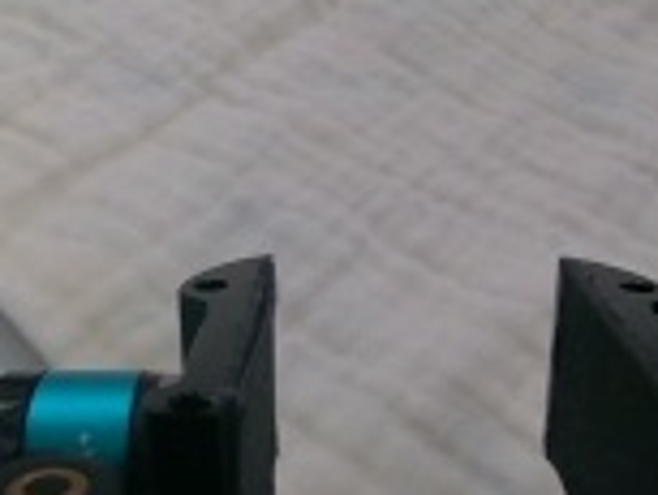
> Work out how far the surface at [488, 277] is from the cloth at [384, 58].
62mm.
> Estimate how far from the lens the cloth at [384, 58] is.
206mm.
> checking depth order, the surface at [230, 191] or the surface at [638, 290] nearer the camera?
The surface at [638, 290].
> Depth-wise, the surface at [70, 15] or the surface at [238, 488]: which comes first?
The surface at [238, 488].
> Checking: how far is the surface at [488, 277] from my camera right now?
168mm.
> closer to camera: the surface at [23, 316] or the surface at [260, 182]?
The surface at [23, 316].
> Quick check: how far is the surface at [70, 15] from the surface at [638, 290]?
150mm.
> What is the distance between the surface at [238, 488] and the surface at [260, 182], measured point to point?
108mm.
